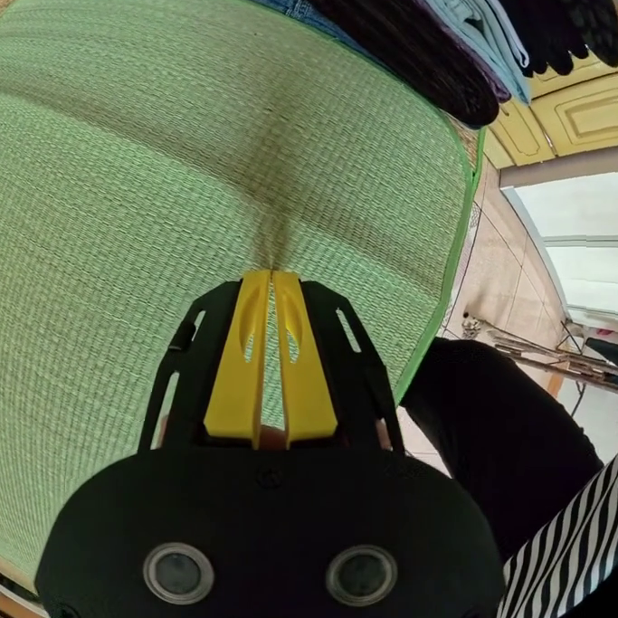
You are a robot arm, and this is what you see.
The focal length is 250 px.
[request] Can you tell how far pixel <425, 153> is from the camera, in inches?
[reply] Approx. 8.7 in
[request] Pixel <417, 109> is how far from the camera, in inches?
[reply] Approx. 8.4 in
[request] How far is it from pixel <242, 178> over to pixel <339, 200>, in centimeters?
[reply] Approx. 8.1 cm
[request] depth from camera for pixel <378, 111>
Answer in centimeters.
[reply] Approx. 19.7 cm
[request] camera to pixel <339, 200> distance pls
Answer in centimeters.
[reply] Approx. 19.7 cm
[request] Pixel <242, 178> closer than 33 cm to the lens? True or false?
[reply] True
